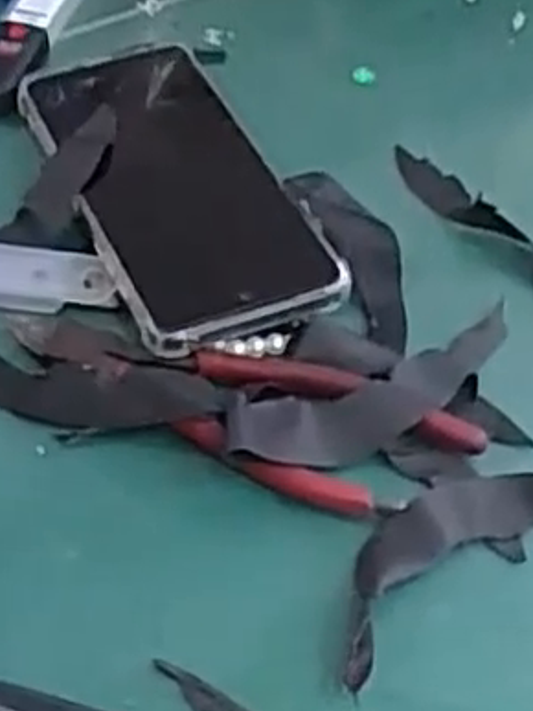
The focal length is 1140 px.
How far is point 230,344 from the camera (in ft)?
1.371

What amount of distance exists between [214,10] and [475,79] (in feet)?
0.411

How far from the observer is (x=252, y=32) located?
55.2 cm

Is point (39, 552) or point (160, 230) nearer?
point (39, 552)

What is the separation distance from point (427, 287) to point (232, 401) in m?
0.103

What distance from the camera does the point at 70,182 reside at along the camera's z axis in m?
0.451

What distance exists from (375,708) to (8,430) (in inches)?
6.25

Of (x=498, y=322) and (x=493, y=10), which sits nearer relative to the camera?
(x=498, y=322)

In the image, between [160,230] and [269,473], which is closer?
[269,473]

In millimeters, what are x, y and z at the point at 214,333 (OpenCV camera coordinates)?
(-19, -7, 406)

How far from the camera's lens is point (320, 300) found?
0.418m

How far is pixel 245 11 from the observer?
56.1cm

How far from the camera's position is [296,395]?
0.406 m

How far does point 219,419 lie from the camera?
1.283 feet

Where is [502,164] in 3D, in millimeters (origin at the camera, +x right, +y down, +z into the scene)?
(117, -94, 606)

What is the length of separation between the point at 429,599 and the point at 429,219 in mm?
169

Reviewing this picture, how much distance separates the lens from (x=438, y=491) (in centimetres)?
38.1

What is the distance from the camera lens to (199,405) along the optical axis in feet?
1.290

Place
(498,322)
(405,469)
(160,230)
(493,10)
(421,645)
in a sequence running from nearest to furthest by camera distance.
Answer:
(421,645), (405,469), (498,322), (493,10), (160,230)

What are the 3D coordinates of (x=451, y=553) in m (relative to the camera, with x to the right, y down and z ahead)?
(0.060, 0.065, 0.375)

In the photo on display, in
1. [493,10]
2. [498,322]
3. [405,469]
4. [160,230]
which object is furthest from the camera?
[160,230]

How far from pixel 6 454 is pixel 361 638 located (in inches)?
5.48

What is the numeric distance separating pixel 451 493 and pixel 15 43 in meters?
0.282
